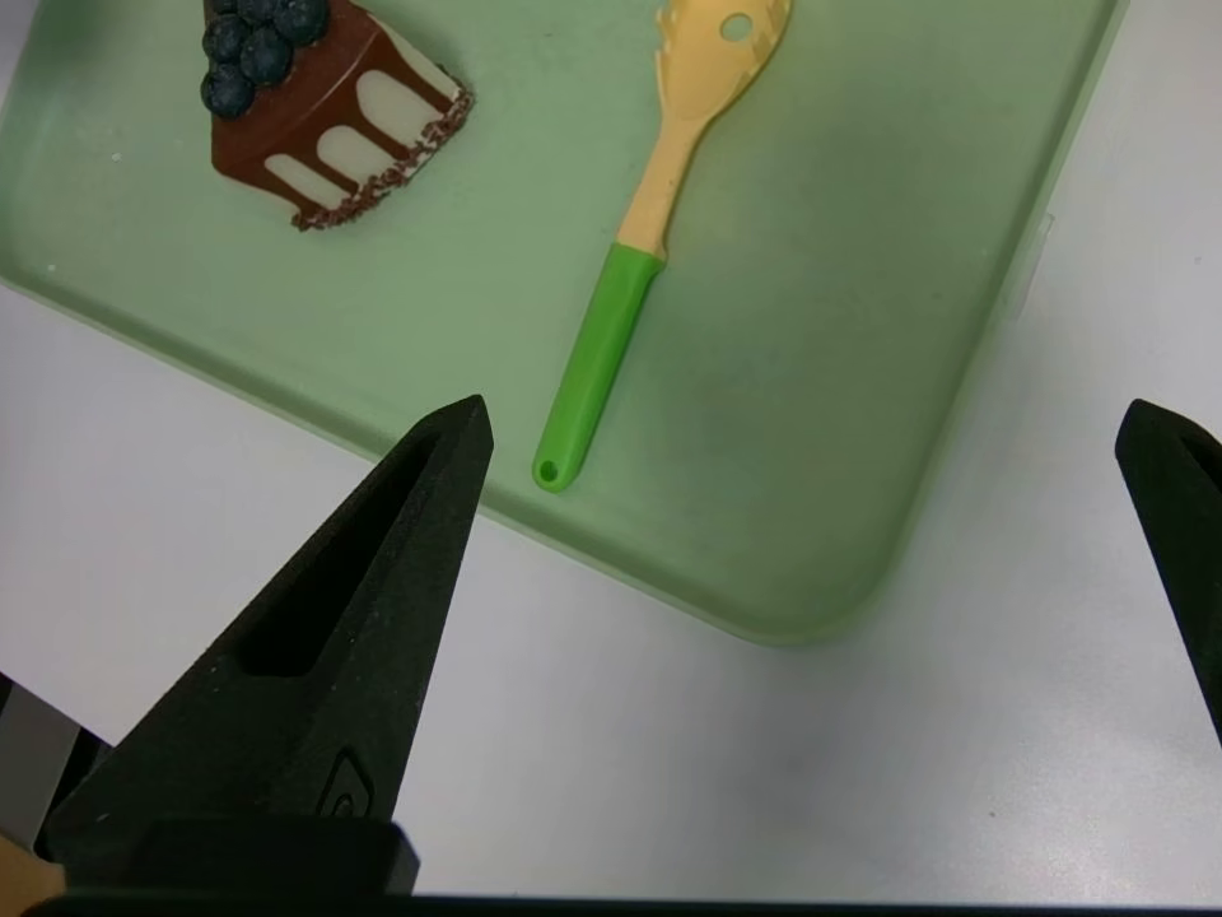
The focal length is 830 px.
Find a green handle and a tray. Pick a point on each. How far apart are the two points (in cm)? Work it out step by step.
Green handle: at (635, 265), depth ≈ 24.4 cm
Tray: at (861, 212), depth ≈ 24.0 cm
Offset in the image plane ≈ 6.8 cm
Depth offset = 24.4 - 24.0 = 0.4 cm
Straight-line distance = √(offset in the image plane² + depth offset²) = √(6.8² + 0.4²) = 6.8 cm
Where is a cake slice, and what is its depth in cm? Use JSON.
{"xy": [335, 106], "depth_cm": 24.4}
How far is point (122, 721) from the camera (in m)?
0.302
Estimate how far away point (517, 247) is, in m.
0.269
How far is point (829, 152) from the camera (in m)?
0.244
